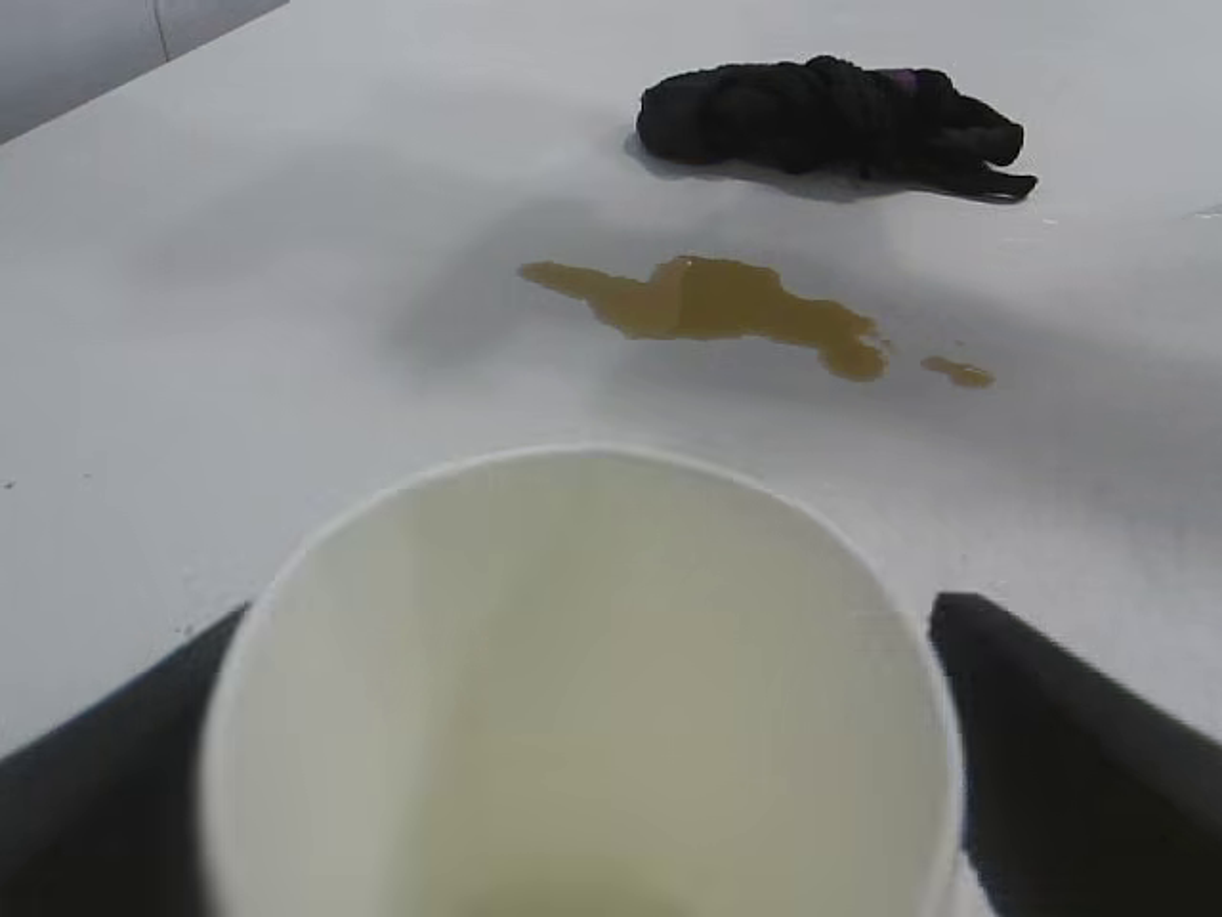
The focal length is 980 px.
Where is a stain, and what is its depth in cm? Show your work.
Position in the image: (694, 297)
Endpoints: (522, 267), (876, 337)
Apparent size = sqrt((876 - 522)^2 + (337 - 267)^2) = 361 px
True size ≈ 11.4 cm
Depth = focal length * true size / apparent size = 980 * 11.4 / 361 = 30.9 cm
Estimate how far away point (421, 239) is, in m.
0.33
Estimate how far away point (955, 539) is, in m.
0.23
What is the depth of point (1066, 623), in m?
0.22
